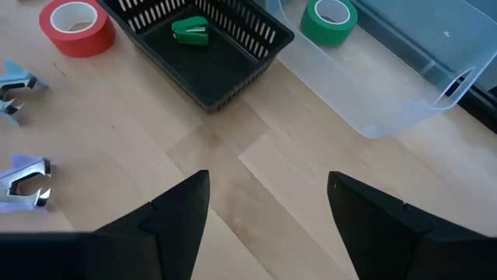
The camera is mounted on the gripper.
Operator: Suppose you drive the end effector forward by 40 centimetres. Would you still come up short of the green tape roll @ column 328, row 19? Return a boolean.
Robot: False
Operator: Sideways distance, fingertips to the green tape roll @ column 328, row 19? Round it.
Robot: For the green tape roll @ column 328, row 19: 9 centimetres to the right.
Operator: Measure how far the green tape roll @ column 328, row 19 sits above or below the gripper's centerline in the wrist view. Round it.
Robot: 8 centimetres up in the tool frame.
